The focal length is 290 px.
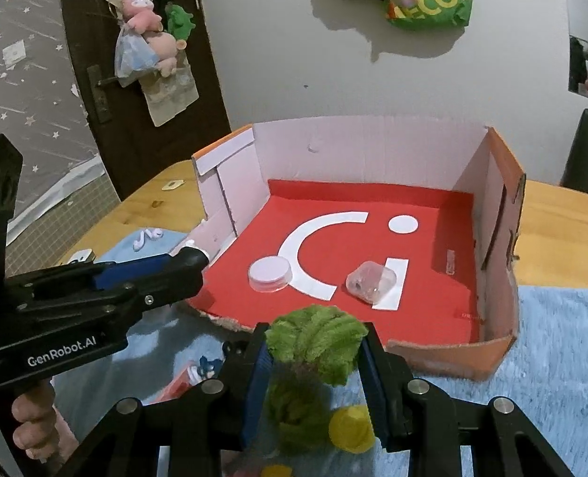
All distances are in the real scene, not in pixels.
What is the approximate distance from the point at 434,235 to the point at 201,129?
149.0 cm

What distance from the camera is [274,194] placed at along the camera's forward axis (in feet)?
1.29

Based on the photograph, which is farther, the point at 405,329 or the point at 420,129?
the point at 420,129

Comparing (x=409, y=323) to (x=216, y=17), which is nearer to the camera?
(x=409, y=323)

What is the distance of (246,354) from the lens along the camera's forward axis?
0.307 ft

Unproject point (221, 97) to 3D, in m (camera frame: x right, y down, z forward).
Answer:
(-0.434, -0.832, 1.539)

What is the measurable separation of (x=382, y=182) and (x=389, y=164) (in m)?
0.03

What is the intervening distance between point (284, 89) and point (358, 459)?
1.53m

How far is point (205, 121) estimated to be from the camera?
1480 mm

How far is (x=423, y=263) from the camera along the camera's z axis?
24.6cm

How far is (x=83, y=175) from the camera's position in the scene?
88.6cm

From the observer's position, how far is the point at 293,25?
1.11 meters

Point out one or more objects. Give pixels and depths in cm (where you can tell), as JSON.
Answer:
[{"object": "clear plastic case", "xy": [372, 281]}, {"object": "round white puck", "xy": [270, 272], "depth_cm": 25.7}]

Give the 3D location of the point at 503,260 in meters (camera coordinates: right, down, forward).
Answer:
(0.153, 0.014, 0.173)

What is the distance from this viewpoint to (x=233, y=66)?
4.549 feet

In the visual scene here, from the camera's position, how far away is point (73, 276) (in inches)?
5.83

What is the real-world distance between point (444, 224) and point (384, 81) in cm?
109.9

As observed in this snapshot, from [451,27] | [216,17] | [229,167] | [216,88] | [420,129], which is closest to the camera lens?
[420,129]
